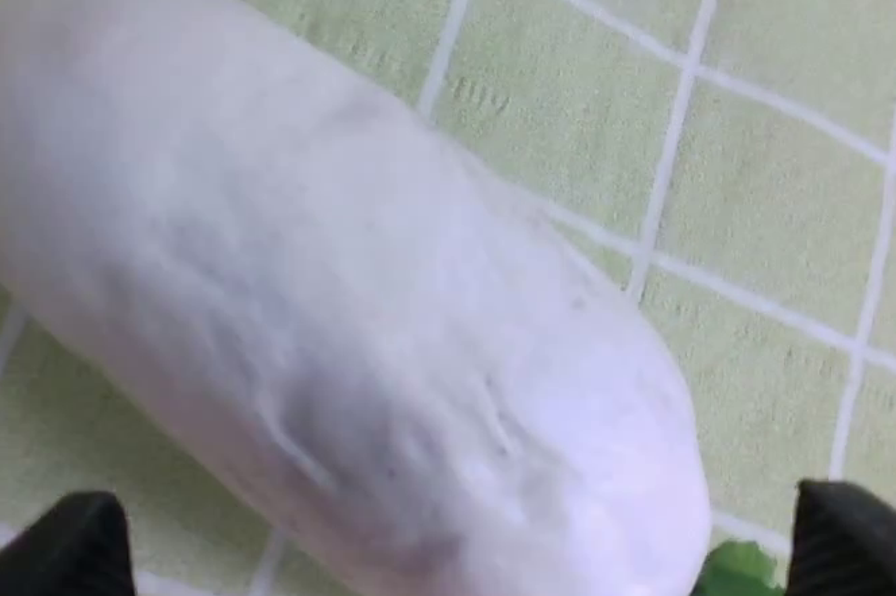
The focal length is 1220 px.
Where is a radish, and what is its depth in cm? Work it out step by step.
Position in the image: (321, 293)
Endpoints: (200, 461), (459, 146)
Apparent size = sqrt((459 - 200)**2 + (461 - 146)**2) = 408 px
Physical size ~ 5.3 cm
Depth = focal length * physical size / apparent size = 1220 * 5.3 / 408 = 15.8 cm
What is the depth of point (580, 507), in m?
0.150
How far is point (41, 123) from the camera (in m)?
0.148
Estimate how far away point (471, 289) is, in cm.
14.9
